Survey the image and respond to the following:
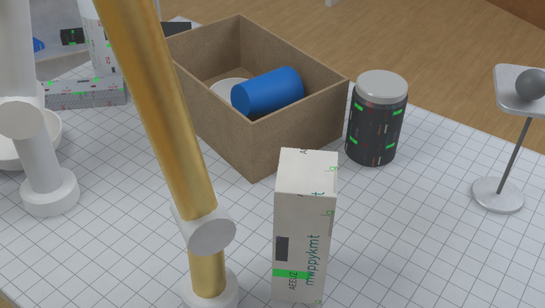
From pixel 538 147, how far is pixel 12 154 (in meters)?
2.050

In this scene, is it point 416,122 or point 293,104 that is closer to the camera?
point 293,104

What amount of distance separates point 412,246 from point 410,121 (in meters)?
0.300

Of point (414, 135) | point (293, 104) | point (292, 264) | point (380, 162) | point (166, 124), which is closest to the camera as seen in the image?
point (166, 124)

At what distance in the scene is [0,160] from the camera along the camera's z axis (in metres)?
0.783

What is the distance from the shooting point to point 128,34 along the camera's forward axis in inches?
14.92

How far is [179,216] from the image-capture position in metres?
0.549

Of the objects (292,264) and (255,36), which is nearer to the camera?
(292,264)

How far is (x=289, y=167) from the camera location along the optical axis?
569 mm

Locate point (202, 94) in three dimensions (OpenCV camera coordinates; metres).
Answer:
(-0.113, -0.096, 0.836)

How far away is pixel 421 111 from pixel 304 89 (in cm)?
23.0

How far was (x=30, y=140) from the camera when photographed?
0.692 meters

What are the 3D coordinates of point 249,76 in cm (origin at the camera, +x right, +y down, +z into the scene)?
(-4.8, -15.8, 106.2)

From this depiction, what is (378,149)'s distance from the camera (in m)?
0.831

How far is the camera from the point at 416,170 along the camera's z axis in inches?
33.86

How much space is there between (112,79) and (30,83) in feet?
1.094

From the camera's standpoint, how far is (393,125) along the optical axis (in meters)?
0.806
